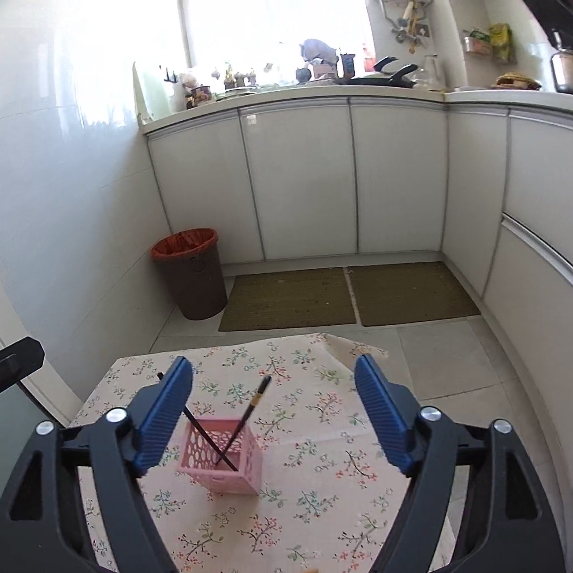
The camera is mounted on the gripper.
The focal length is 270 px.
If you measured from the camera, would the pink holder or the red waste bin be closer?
The pink holder.
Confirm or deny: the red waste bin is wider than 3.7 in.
Yep.
